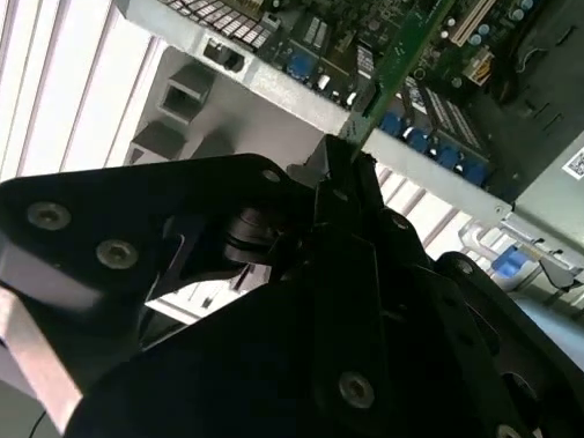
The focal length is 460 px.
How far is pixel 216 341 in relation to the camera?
70mm

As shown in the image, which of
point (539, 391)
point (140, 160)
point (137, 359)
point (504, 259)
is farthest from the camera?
point (140, 160)

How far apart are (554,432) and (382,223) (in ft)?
0.209

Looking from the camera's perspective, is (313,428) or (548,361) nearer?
(313,428)

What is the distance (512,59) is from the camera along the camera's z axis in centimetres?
31.8

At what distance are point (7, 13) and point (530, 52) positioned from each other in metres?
0.422

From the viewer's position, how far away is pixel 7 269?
0.070 meters

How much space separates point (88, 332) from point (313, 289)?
0.036 metres

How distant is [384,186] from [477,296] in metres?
0.335

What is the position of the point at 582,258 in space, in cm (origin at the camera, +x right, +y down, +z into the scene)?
(16.8, 2.3, 25.7)

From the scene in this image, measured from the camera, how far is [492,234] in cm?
28.9

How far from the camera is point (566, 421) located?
0.282 ft

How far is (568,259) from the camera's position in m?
0.261

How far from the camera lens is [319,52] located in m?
0.262

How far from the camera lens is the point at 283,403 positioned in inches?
2.56

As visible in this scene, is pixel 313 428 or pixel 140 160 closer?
pixel 313 428

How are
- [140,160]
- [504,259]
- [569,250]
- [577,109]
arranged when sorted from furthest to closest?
[140,160]
[504,259]
[569,250]
[577,109]

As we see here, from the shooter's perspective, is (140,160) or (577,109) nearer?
(577,109)

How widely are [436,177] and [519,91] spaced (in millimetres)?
115

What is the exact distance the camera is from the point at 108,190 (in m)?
0.084

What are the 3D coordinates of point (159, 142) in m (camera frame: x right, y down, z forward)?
(-0.118, -0.068, 0.408)

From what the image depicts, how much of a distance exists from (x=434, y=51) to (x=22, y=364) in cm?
34.0

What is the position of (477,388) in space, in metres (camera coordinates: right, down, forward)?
(0.029, 0.027, 0.072)
